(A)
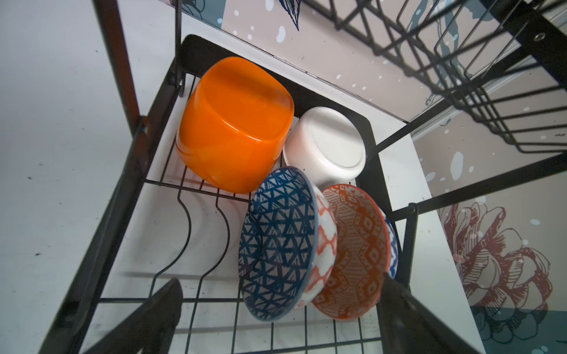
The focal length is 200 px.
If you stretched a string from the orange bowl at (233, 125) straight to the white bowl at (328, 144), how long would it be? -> 12.6 centimetres
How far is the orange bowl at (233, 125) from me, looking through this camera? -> 16.0 centimetres
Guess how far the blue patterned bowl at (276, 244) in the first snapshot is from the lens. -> 21.9 centimetres
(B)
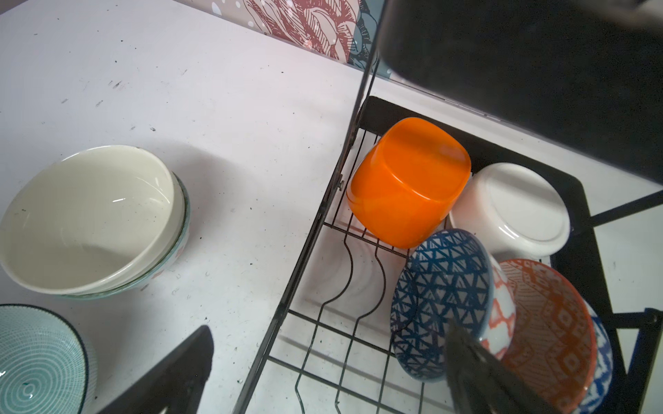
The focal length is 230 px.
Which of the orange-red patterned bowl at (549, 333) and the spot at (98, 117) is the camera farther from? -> the spot at (98, 117)
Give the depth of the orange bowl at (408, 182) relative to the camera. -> 20.1 centimetres
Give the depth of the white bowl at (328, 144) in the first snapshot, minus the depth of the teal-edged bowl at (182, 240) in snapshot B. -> 4.4 centimetres
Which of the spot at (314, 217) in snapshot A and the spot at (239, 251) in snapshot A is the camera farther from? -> the spot at (239, 251) in snapshot A
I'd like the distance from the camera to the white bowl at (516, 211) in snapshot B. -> 23.7 centimetres
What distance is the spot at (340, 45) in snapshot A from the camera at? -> 42.4 centimetres
